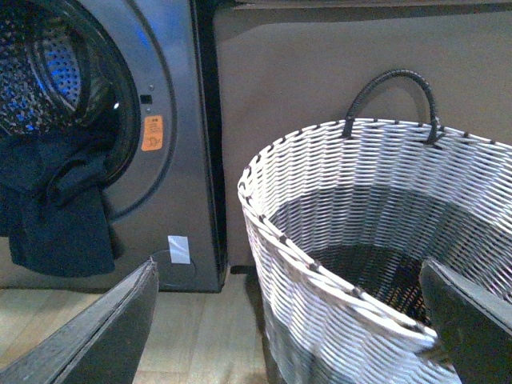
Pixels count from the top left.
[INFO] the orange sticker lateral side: Left
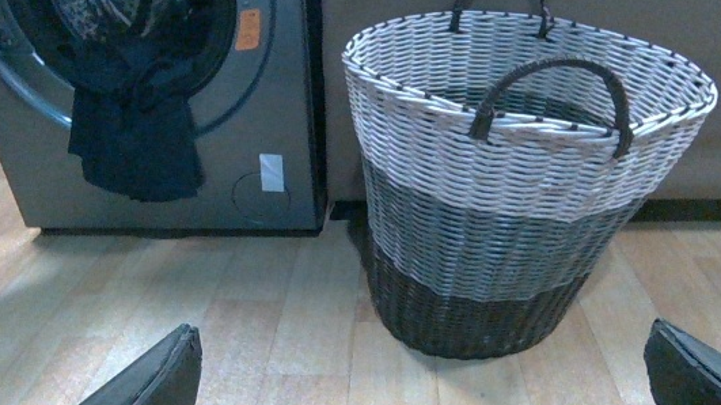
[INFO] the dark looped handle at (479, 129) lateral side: Right
